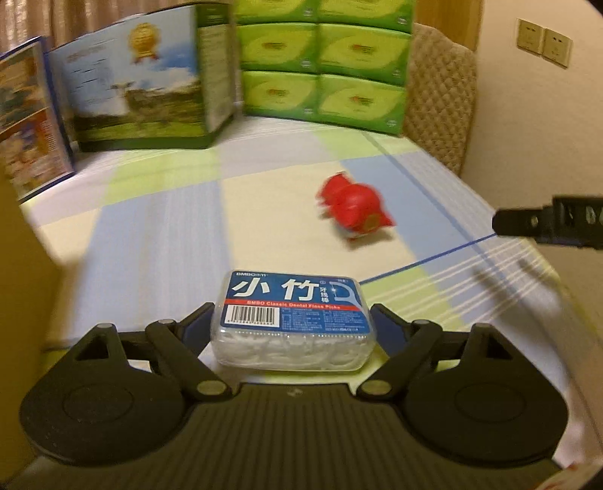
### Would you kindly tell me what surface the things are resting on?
They are resting on a table covered with a checked cloth in blue, green and cream.

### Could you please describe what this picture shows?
A black gripper is around a clear plastic box of dental floss picks on a table with a checked cloth, with a small red object, green packs and a large printed carton further back.

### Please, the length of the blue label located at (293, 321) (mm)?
70 millimeters

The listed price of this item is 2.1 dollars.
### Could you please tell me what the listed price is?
The listed price is 2.1 dollars.

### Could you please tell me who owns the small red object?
I'm afraid I can't tell who owns it from the photo.

